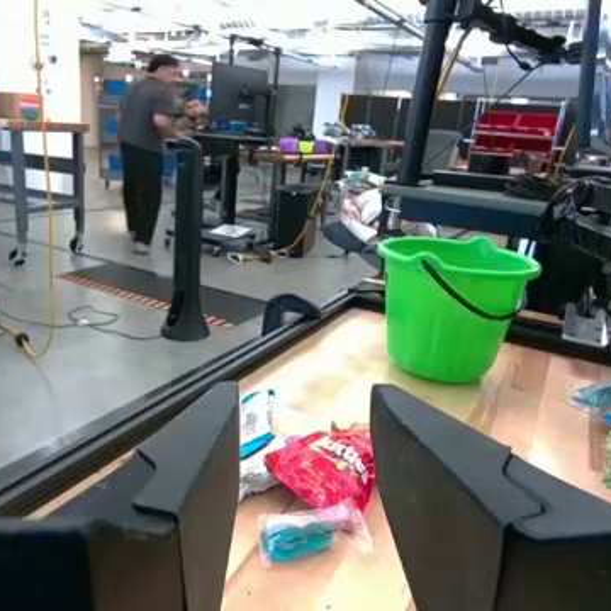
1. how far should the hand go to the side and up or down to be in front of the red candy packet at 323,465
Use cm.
3.4 right and 17.6 down
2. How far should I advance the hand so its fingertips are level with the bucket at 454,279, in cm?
40.2
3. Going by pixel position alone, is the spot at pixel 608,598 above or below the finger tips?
below
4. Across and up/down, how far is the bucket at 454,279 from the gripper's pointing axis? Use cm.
17.3 right and 9.3 down
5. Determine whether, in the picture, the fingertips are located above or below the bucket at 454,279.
below
